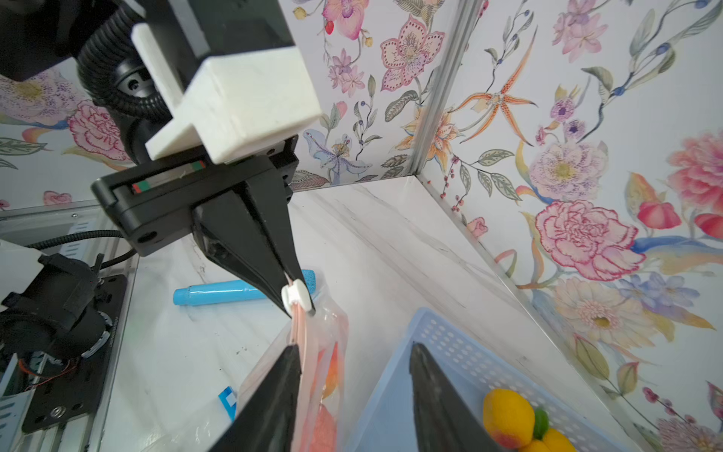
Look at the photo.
Q: Is 0.69 metres more than the distance from the fingertips to the blue basket at (475, 371)?
A: Yes.
